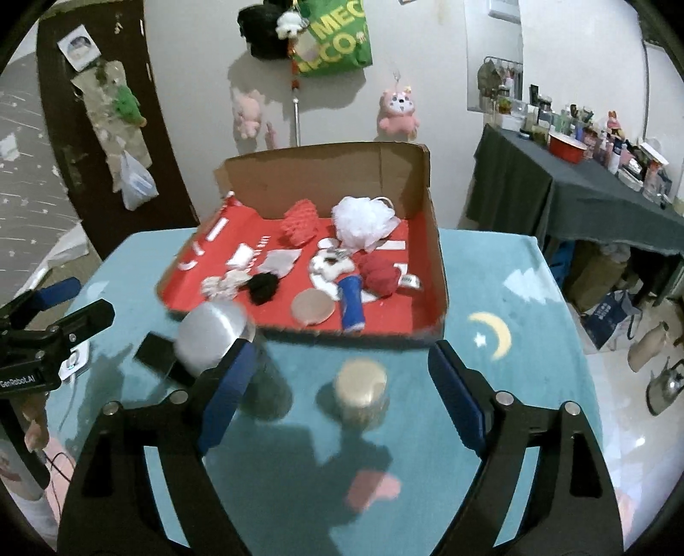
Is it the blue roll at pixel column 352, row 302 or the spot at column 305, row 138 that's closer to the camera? blue roll at pixel column 352, row 302
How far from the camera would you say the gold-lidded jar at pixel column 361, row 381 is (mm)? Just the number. 170
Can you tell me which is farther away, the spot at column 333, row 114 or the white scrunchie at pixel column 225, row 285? spot at column 333, row 114
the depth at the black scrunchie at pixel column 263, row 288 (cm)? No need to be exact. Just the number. 32
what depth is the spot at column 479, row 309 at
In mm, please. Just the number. 290
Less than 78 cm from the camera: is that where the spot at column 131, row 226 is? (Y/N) N.
